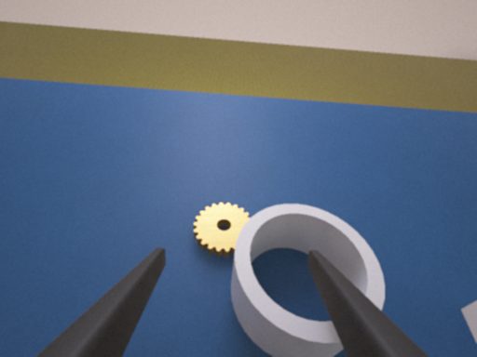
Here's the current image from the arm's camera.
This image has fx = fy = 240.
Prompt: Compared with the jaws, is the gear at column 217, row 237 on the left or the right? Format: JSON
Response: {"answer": "left"}

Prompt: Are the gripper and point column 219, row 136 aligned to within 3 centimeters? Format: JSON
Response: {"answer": false}

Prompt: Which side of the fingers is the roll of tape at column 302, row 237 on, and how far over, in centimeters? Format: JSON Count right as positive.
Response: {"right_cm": 5.5}

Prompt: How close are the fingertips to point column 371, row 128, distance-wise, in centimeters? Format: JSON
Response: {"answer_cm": 35.4}

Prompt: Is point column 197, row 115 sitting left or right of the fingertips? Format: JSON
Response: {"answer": "left"}

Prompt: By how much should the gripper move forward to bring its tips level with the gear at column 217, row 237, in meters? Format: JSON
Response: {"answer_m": 0.045}

